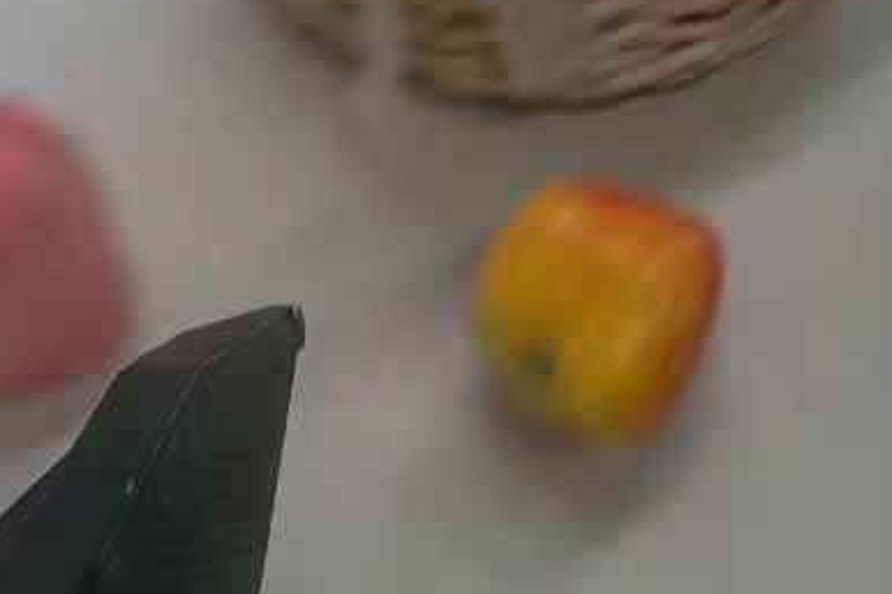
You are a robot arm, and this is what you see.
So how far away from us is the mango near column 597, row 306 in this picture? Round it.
0.18 m
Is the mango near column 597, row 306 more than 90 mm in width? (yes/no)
no
